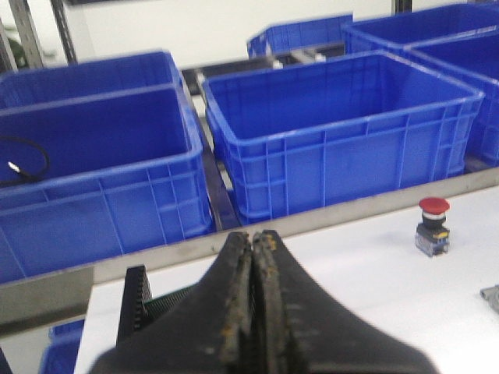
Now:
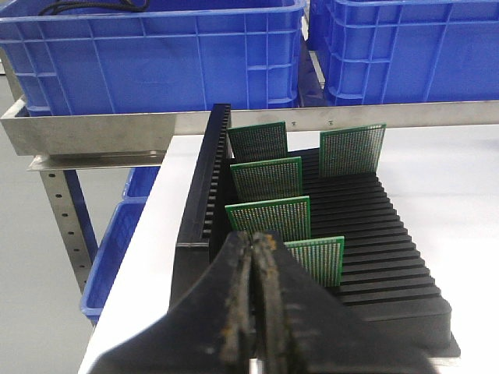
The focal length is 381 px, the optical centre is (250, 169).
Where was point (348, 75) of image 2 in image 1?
[253, 196]
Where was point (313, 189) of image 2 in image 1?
hidden
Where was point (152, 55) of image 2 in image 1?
[59, 217]
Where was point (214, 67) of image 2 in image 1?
[125, 215]
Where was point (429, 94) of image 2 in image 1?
[326, 199]
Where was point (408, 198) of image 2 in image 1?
hidden
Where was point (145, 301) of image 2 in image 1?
out of view
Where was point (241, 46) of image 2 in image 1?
[148, 193]
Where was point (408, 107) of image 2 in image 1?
[311, 214]
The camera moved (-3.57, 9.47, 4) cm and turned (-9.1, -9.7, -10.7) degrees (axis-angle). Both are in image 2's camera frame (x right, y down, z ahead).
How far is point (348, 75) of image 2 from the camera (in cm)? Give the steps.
Same point in image 1: (253, 196)
Lens distortion: small
Corrected for the turn = (253, 196) rotated by (9.1, 9.7, 10.7) degrees = (319, 142)
Disparity in y = 142 − 75 = 67 px
Pixels from centre = 142 − 169 = -27 px
Depth = (focal length × move down − pixels from centre × move ahead) ÷ disparity = (381 × 9.47 − (-27) × 4) ÷ 67 = (3608.07 − (-108)) ÷ 67 = 3716.07 ÷ 67 = 55.5 cm
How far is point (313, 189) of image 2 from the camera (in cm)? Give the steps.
Same point in image 1: hidden, so can't triangulate
Depth by eye ≈ 39.3 cm
